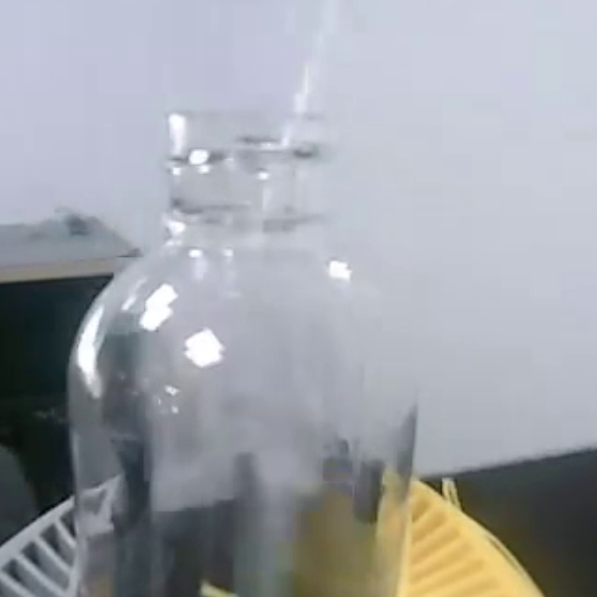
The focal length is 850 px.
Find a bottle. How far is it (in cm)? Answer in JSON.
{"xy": [245, 409], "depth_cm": 9.1}
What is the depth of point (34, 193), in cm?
168.3
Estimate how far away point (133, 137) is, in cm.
169.5
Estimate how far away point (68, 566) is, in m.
0.106
